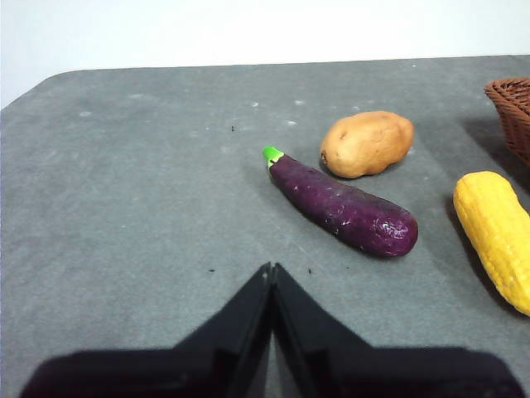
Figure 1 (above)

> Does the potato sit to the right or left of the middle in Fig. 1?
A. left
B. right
B
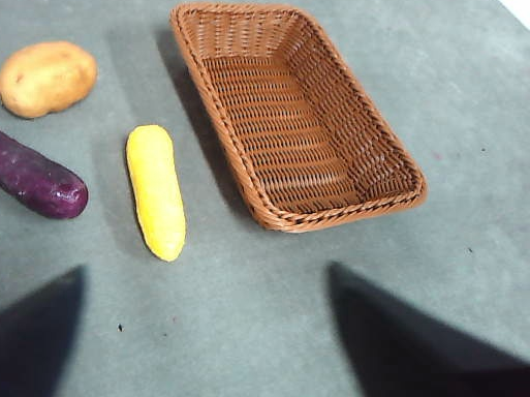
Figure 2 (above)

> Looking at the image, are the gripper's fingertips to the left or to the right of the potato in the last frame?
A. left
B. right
B
